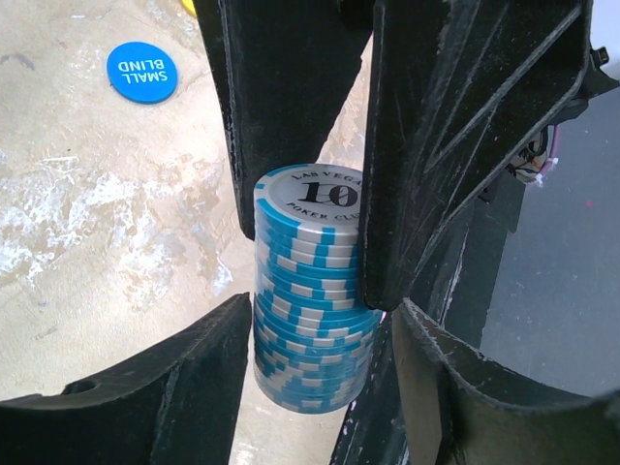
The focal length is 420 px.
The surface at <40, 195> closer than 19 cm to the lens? No.
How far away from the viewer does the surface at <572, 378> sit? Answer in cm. 44
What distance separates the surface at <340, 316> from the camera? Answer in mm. 109
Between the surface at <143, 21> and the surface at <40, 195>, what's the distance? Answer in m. 0.16
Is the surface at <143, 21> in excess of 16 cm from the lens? Yes.
